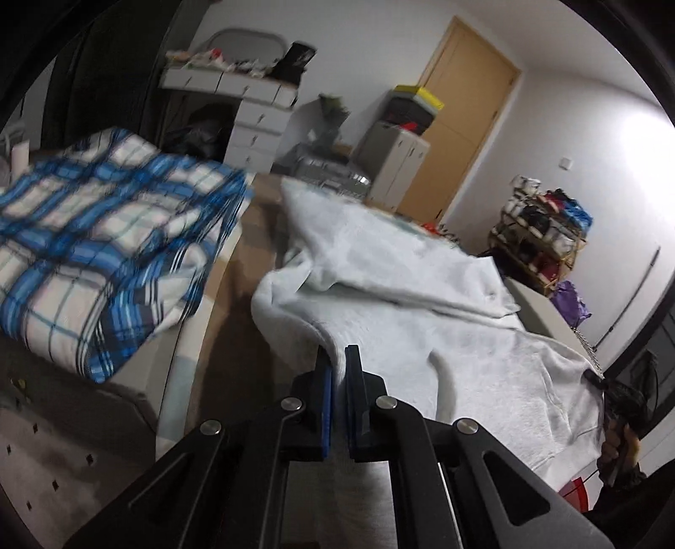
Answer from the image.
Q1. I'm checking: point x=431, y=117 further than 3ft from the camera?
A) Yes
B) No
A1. A

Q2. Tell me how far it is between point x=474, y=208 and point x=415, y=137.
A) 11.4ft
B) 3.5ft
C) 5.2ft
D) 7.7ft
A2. B

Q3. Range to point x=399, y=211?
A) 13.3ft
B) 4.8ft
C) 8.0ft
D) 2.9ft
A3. C

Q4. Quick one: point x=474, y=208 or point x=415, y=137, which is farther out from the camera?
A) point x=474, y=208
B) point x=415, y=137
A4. A

